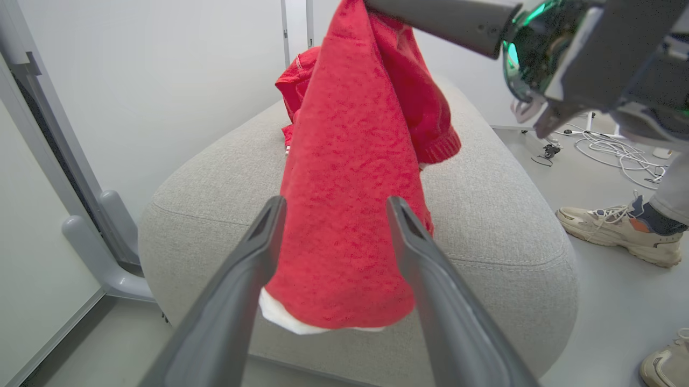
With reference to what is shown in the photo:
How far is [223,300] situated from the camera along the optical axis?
6.5cm

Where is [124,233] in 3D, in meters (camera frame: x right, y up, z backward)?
(-0.470, -0.101, -0.551)

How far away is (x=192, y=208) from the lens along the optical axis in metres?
0.315

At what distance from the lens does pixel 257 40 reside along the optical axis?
3.365ft

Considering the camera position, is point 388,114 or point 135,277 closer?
point 388,114

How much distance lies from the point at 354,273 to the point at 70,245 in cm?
58.1

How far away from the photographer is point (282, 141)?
1.333 ft

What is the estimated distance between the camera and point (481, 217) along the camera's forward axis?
0.904ft

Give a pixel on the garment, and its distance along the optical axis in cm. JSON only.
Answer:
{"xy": [344, 215], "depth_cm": 14.9}

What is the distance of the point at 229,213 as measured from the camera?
0.303 metres

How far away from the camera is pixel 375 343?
0.292 metres

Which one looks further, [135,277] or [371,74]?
[135,277]

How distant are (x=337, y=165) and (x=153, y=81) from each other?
667mm

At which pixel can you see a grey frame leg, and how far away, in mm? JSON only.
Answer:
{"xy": [102, 252], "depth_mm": 501}

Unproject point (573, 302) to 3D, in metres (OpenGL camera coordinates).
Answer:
(0.227, -0.115, -0.250)

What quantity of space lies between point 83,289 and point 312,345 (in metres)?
0.478

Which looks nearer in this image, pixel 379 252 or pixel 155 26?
pixel 379 252

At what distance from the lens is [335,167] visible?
14.6cm

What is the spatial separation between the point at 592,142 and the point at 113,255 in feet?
6.571
